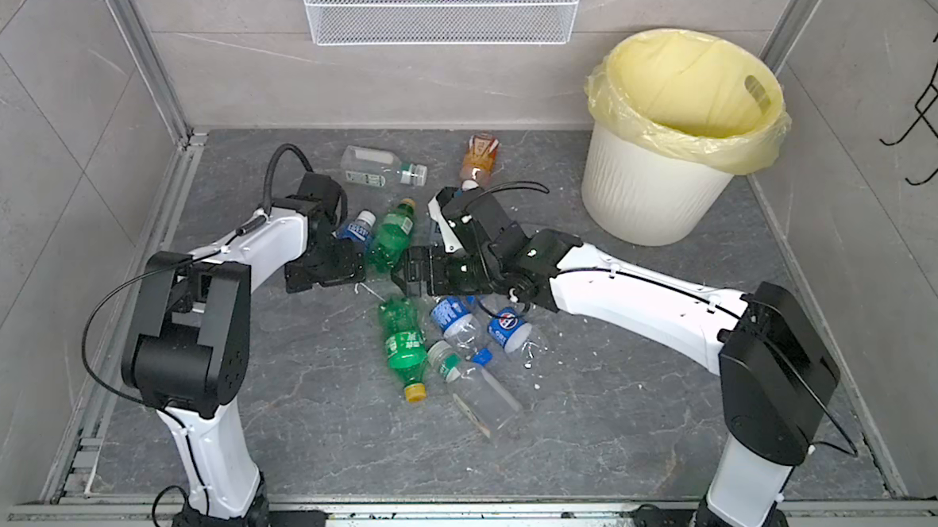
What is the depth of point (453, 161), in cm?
118.0
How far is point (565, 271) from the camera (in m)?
0.596
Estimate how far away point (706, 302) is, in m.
0.508
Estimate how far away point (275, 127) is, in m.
1.260
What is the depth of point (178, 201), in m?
1.140
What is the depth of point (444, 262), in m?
0.763
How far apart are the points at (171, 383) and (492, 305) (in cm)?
54.4
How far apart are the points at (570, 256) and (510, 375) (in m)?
0.357
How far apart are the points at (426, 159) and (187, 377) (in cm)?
74.2
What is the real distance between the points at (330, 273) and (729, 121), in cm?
72.3
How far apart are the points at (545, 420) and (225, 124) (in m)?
0.880
